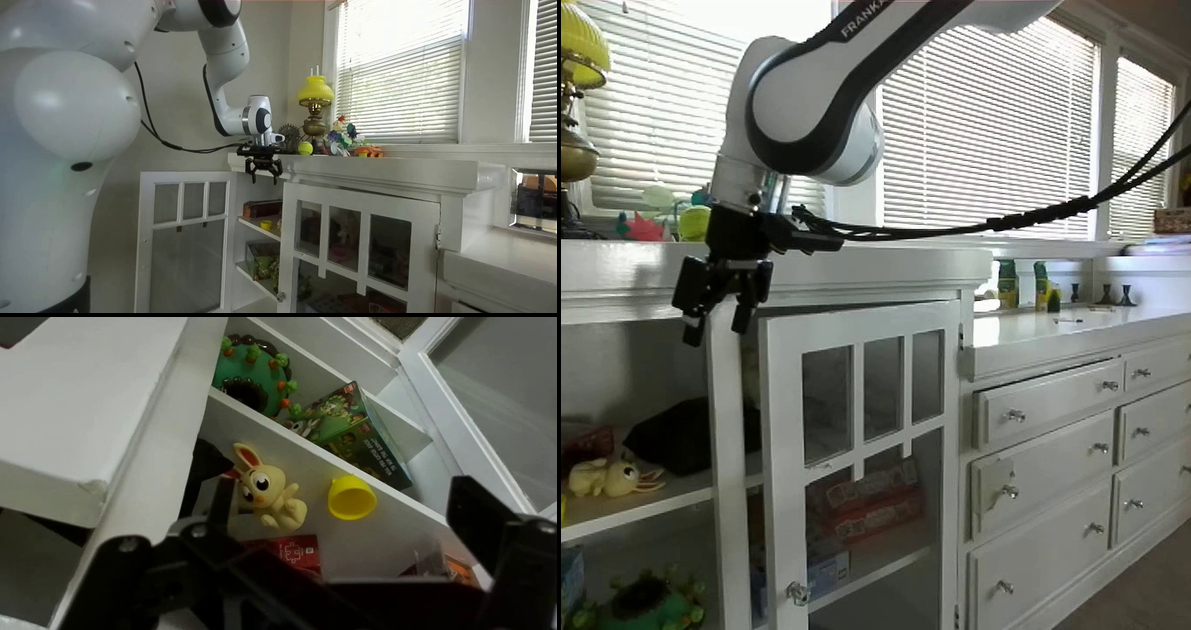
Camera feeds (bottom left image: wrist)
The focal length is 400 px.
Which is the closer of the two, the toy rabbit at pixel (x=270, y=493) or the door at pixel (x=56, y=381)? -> the door
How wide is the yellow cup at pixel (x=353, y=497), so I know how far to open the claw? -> 6.0 cm
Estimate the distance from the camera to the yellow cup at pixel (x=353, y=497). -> 50.2 cm
